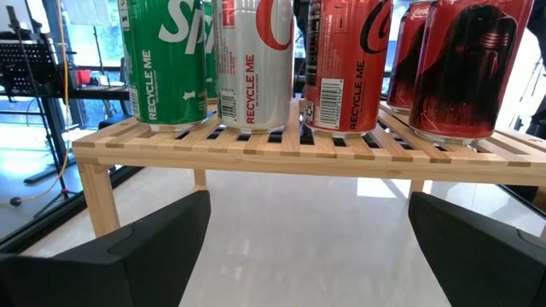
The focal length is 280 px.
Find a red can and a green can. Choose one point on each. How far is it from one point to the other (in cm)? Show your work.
Red can: at (350, 22), depth ~ 20.0 cm
Green can: at (162, 22), depth ~ 20.5 cm
Offset in the image plane ~ 13.9 cm
Depth offset = 20.5 - 20.0 = 0.5 cm
Straight-line distance = sqrt(offset in the image plane**2 + depth offset**2) = sqrt(13.9**2 + 0.5**2) = 13.9 cm
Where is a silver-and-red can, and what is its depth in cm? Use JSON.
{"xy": [252, 22], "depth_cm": 20.4}
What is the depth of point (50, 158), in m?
2.950
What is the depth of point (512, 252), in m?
0.061
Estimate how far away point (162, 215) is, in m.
0.081
